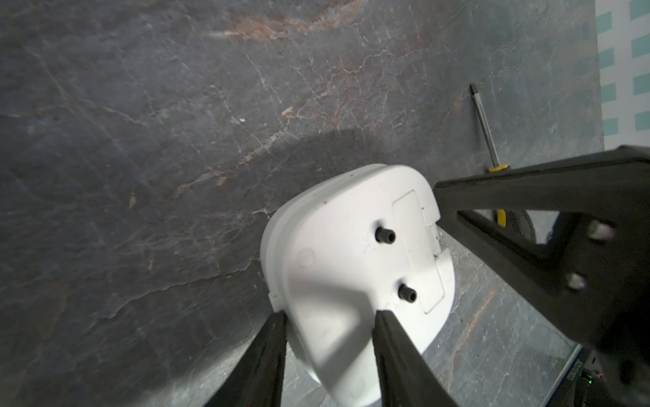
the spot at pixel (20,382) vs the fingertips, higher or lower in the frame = lower
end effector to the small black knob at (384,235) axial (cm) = 2.0
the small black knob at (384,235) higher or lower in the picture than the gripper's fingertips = higher
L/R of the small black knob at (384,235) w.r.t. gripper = right
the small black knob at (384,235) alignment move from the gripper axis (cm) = right: 2.5 / up: 2.9
